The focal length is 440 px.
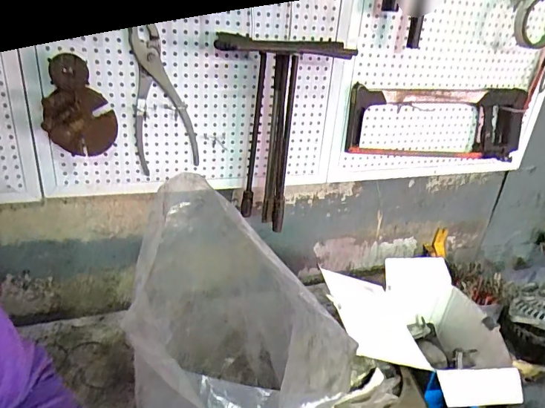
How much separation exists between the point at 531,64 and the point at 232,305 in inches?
30.58

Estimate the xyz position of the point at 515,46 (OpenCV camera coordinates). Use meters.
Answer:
(0.469, -0.304, 0.844)

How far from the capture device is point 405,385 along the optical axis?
23.66 inches

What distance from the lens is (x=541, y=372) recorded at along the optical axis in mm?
637

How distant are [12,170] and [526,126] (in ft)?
3.259

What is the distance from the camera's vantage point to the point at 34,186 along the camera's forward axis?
70.5 cm

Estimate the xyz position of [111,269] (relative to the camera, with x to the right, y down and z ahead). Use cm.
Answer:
(-31.4, 12.8, 85.0)

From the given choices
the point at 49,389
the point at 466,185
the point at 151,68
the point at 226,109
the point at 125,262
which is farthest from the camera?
the point at 466,185

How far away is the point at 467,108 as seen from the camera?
34.57 inches

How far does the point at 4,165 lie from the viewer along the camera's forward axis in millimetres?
673

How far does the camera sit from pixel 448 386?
1.871ft

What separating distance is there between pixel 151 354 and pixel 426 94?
69.2 cm

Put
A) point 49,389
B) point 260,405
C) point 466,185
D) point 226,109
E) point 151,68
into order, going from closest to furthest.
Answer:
1. point 260,405
2. point 49,389
3. point 151,68
4. point 226,109
5. point 466,185

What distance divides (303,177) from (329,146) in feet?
0.255

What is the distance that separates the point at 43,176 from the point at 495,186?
991 mm

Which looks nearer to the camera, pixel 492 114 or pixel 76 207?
pixel 76 207

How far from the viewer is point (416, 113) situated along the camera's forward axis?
2.758 feet

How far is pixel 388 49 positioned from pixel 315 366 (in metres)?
0.595

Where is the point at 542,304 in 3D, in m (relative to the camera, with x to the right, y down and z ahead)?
(0.559, 0.208, 0.906)

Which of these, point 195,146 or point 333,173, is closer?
point 195,146

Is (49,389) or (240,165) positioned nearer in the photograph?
(49,389)

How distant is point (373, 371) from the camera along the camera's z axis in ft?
1.776

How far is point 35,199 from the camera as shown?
0.720 m
